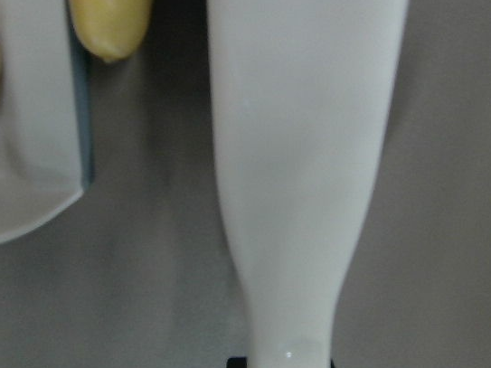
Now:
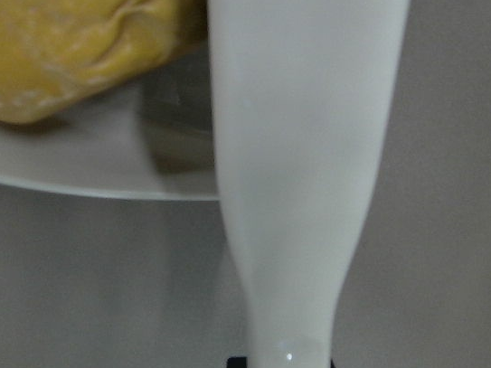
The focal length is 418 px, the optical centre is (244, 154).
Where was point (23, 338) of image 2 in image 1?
out of view
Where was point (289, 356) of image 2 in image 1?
moved
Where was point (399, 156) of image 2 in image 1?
[186, 194]
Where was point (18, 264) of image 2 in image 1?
out of view
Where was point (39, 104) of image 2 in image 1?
out of view
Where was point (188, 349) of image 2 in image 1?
out of view
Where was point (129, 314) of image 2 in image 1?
out of view
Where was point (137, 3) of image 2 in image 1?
out of view
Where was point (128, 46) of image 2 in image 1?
out of view
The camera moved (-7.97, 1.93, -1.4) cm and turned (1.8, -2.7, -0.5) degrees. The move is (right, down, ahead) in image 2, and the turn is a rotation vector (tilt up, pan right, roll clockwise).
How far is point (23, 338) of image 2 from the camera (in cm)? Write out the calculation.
Same point in image 1: out of view, so can't triangulate
Depth ≈ 22.1 cm
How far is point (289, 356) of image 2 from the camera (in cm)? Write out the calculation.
Same point in image 1: it moved, so can't triangulate
Depth ≈ 11.1 cm
